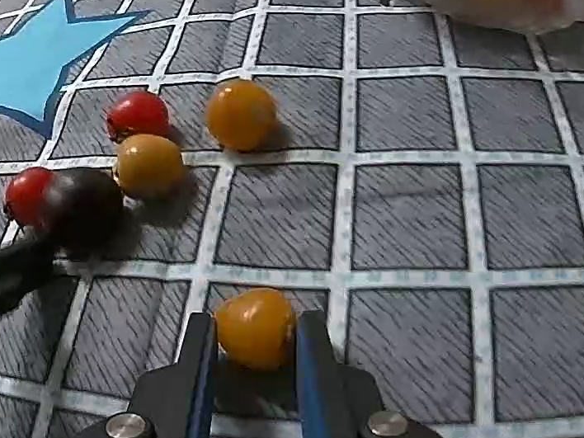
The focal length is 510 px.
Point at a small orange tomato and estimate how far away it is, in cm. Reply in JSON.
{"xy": [255, 328], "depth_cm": 11.3}
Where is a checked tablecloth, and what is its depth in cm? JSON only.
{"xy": [554, 217], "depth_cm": 13.6}
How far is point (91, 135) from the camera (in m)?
0.192
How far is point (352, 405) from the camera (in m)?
0.082
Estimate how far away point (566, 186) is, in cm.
14.1
